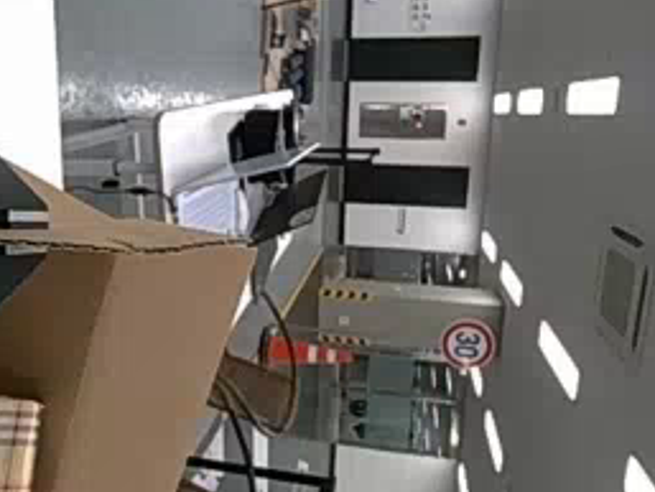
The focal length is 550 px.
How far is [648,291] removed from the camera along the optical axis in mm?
3697

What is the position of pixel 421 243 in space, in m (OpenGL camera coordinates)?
(1.671, 0.054, -10.232)

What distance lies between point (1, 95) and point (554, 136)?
611.0 centimetres

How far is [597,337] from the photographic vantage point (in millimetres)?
4494

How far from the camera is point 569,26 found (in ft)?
18.192

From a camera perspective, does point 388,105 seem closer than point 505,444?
No

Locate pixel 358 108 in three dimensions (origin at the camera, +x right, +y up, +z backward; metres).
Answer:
(0.518, 2.452, -9.848)

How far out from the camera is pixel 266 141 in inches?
57.88

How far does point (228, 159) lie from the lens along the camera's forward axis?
1.395 m

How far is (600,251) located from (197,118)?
412.9cm

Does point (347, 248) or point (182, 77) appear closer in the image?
point (182, 77)

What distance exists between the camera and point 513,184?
24.749 feet

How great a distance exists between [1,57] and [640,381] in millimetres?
4145

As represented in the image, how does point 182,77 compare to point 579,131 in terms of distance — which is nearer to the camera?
point 182,77

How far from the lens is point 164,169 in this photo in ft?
3.268

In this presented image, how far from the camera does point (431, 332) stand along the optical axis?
7864 mm

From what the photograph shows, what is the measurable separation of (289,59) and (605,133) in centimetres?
266.7

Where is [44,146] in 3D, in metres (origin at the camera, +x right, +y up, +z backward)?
(-0.262, 0.092, -0.483)

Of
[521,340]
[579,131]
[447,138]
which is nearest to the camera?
[579,131]

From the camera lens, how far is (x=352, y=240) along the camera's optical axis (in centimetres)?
1040.4

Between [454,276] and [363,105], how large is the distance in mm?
3485

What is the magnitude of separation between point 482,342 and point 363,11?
6603 mm

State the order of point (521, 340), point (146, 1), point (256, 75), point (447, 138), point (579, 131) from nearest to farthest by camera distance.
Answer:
1. point (146, 1)
2. point (256, 75)
3. point (579, 131)
4. point (521, 340)
5. point (447, 138)
